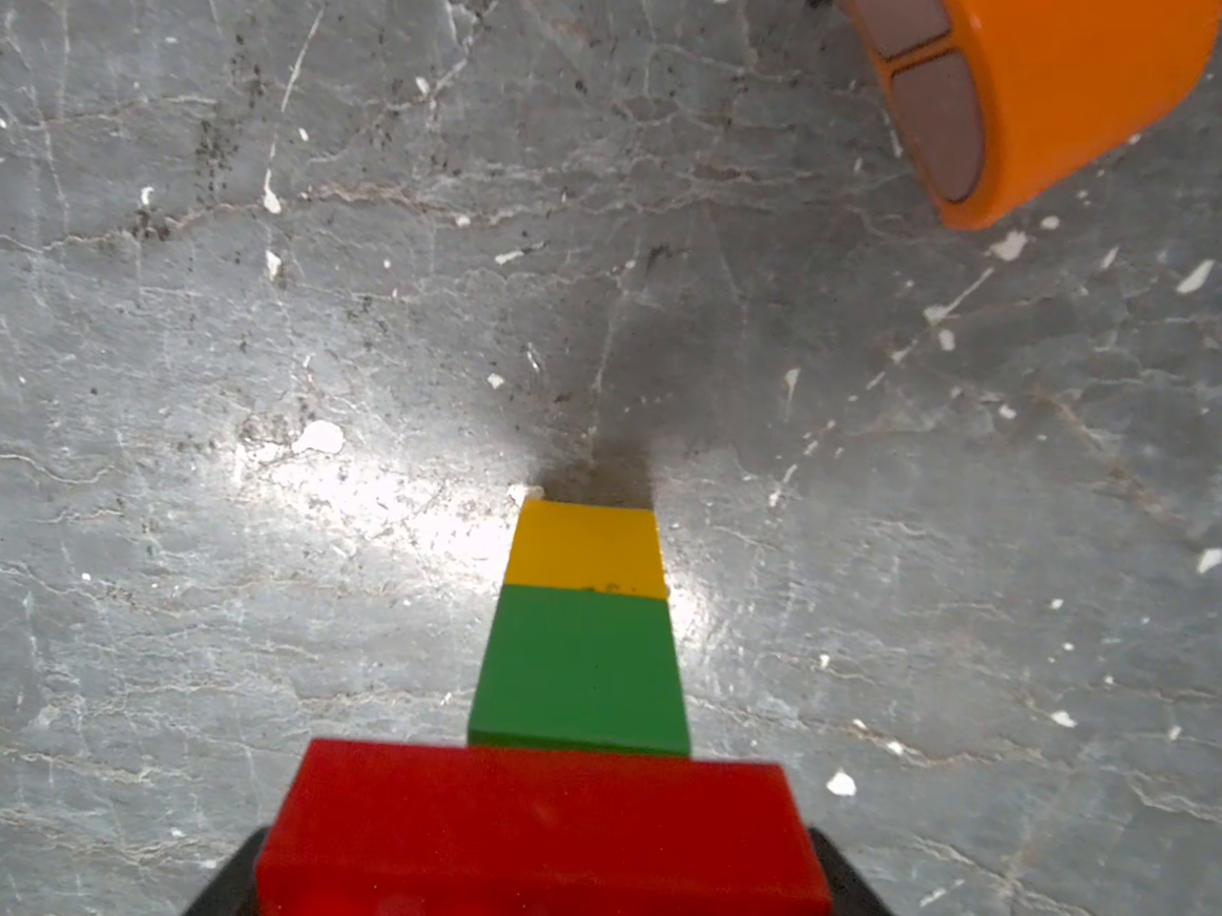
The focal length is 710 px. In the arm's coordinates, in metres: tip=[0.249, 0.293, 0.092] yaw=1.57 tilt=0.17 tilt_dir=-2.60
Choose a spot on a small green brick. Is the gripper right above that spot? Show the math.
Small green brick: pixel (577, 687)
Going straight down, the gripper lands at: (548, 863)
Gap right in the picture: about 0.002 m
Gap up in the picture: about 0.012 m
Picture right, in the arm's axes = (cos(yaw), sin(yaw)) = (cos(1.57), sin(1.57)) = (0.001, 1.000)
Picture up, in the arm's axes = (-sin(yaw), cos(yaw)) = (-1.000, 0.001)
Move = gap right * picture right + gap up * picture up = 0.002 * (0.001, 1.000) + 0.012 * (-1.000, 0.001) = (-0.012, 0.002) m
Goal = tip + move = (0.249, 0.293) + (-0.012, 0.002) = (0.237, 0.295) m
Length of the move = sqrt((-0.012)^2 + 0.002^2) = 0.012 m
Lined up (within 0.02 m)? 0.012 < 0.02, so yes
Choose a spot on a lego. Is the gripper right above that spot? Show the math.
Lego: pixel (529, 915)
Going straight down, the gripper lands at: (548, 863)
Gap right in the picture: about -0.001 m
Gap up in the picture: about 0.009 m (measured parallel to the ground, though from here the point appears below the landing spot)
Picture right, in the arm's axes = (cos(yaw), sin(yaw)) = (cos(1.57), sin(1.57)) = (0.001, 1.000)
Picture up, in the arm's axes = (-sin(yaw), cos(yaw)) = (-1.000, 0.001)
Move = gap right * picture right + gap up * picture up = -0.001 * (0.001, 1.000) + 0.009 * (-1.000, 0.001) = (-0.009, -0.001) m
Goal = tip + move = (0.249, 0.293) + (-0.009, -0.001) = (0.240, 0.292) m
Length of the move = sqrt((-0.009)^2 + (-0.001)^2) = 0.009 m
Lined up (within 0.02 m)? 0.009 < 0.02, so yes
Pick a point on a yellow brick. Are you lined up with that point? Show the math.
Yellow brick: pixel (577, 547)
Going straight down, the gripper lands at: (548, 863)
Gap right in the picture: about 0.000 m
Gap up in the picture: about 0.015 m
Picture right, in the arm's axes = (cos(yaw), sin(yaw)) = (cos(1.57), sin(1.57)) = (0.001, 1.000)
Picture up, in the arm's axes = (-sin(yaw), cos(yaw)) = (-1.000, 0.001)
Move = gap right * picture right + gap up * picture up = 0.000 * (0.001, 1.000) + 0.015 * (-1.000, 0.001) = (-0.015, 0.000) m
Goal = tip + move = (0.249, 0.293) + (-0.015, 0.000) = (0.234, 0.293) m
Length of the move = sqrt((-0.015)^2 + 0.000^2) = 0.015 m
Lined up (within 0.02 m)? 0.015 < 0.02, so yes
